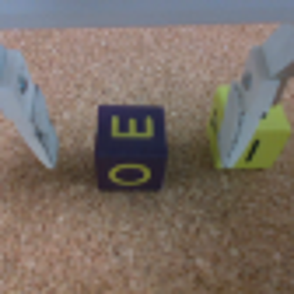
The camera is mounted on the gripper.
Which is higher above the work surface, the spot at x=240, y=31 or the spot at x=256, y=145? The spot at x=256, y=145 is higher.
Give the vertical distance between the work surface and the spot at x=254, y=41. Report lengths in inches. It's 0.0 inches up.
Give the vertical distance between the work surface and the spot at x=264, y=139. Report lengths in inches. It's 1.1 inches up.
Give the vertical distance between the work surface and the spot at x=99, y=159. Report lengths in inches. Its height is 1.1 inches.
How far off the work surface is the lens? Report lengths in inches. The camera is at 6.7 inches.
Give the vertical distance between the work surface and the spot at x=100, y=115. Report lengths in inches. It's 1.3 inches up.
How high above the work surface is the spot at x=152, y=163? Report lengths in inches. It's 1.0 inches up.
